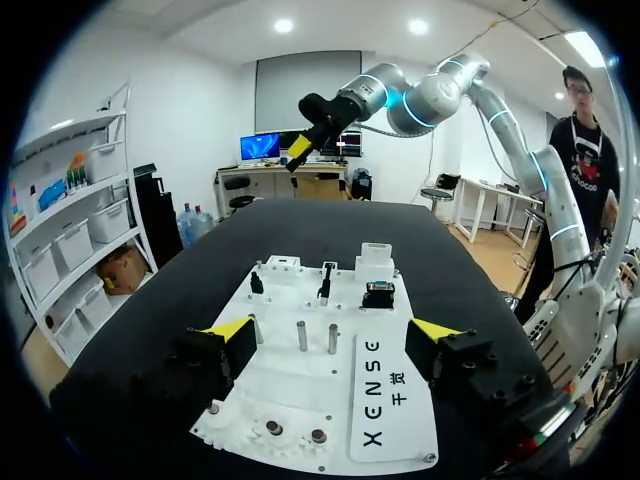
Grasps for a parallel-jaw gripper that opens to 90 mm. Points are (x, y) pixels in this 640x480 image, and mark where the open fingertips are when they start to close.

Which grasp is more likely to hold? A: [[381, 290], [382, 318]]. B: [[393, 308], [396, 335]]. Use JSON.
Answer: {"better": "A", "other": "finger_hits_object"}

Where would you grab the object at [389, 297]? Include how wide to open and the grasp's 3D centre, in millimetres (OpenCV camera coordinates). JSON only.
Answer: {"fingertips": [[345, 305], [406, 299]], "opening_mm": 81, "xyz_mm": [60, 74, 255]}

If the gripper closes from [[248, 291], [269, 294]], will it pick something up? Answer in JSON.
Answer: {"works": true}

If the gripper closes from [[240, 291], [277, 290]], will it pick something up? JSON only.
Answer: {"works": true}

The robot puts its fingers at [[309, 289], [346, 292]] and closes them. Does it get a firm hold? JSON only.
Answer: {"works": true}

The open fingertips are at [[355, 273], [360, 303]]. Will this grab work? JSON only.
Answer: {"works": false, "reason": "misses"}

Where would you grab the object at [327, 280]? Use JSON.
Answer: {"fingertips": [[316, 294], [338, 295]]}

